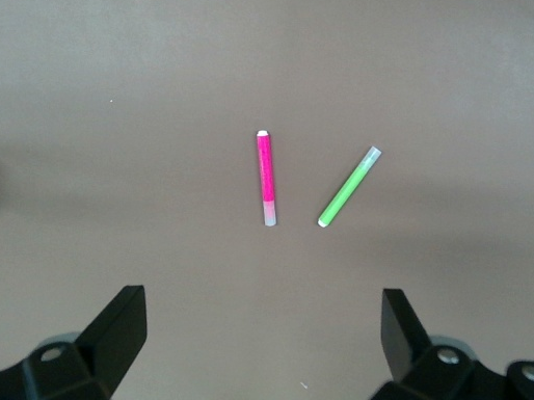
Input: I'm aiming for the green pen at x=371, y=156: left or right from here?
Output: The side of the gripper that the green pen at x=371, y=156 is on is the right.
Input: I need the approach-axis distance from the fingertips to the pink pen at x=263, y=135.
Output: Depth-wise, along the approach, the pink pen at x=263, y=135 lies in front of the fingers by 388 mm.
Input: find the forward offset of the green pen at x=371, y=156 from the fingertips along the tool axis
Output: Counting only the direction the gripper points, the green pen at x=371, y=156 is ahead of the jaw tips by 388 mm.
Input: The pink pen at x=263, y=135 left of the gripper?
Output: Yes
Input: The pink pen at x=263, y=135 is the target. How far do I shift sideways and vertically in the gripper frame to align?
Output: To line the gripper up with the pink pen at x=263, y=135 in its own frame, it should move 28 mm left and 38 mm up.
